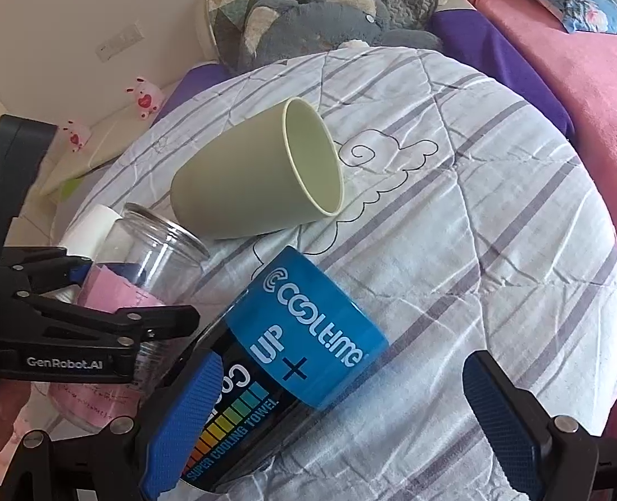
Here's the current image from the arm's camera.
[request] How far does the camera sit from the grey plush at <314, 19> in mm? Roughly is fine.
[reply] around 735 mm
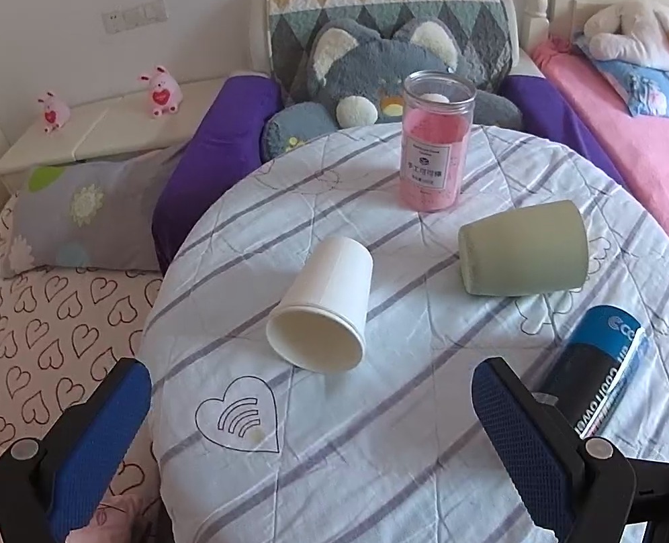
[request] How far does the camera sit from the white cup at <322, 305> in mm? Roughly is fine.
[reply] around 274 mm
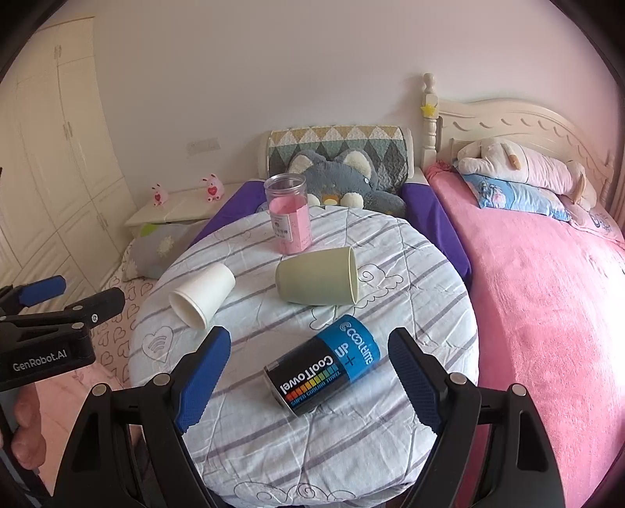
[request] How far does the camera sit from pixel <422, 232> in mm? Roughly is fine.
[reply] around 694 mm
